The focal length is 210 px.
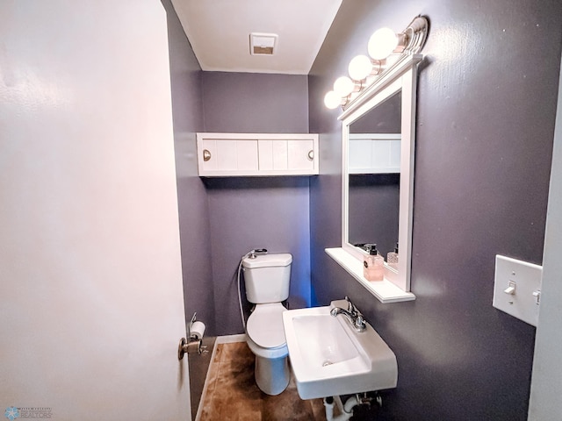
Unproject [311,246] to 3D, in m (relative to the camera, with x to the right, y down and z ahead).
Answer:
(0.29, 0.35, 2.04)

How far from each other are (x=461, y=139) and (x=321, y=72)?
134cm

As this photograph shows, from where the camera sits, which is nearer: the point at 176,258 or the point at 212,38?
the point at 176,258

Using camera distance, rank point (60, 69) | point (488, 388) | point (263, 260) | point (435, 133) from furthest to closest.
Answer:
point (263, 260) > point (435, 133) > point (488, 388) > point (60, 69)

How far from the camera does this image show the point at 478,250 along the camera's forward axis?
0.49 metres

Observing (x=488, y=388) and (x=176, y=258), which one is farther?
(x=176, y=258)

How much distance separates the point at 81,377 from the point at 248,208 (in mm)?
1682

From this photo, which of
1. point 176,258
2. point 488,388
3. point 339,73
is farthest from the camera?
point 339,73

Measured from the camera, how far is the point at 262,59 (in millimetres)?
1726

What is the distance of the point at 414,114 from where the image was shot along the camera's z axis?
671 millimetres

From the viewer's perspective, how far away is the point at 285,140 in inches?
71.6

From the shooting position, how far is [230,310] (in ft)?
6.81

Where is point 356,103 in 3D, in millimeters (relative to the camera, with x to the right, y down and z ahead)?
(350, -501, 983)

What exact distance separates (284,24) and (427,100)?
1212 millimetres

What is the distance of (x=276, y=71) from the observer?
1912 mm

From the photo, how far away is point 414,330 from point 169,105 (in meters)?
1.12

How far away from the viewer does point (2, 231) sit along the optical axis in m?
0.25

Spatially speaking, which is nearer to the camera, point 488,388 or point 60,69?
point 60,69

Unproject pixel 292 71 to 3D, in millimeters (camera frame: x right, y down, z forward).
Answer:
(107, -1259, 1909)

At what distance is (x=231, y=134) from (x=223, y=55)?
60 centimetres

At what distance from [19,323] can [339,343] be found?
1.15 m

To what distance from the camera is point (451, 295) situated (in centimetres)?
56

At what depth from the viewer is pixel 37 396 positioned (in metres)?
0.28
